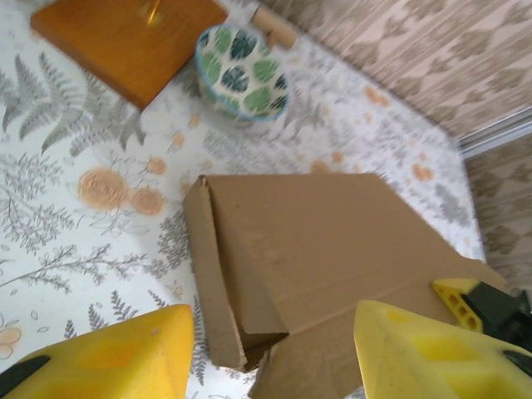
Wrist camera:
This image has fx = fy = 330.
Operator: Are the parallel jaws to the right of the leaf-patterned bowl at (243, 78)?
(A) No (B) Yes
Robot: B
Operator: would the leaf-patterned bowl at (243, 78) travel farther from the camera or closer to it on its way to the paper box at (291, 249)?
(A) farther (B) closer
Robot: B
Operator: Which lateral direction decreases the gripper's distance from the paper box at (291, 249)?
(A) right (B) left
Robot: A
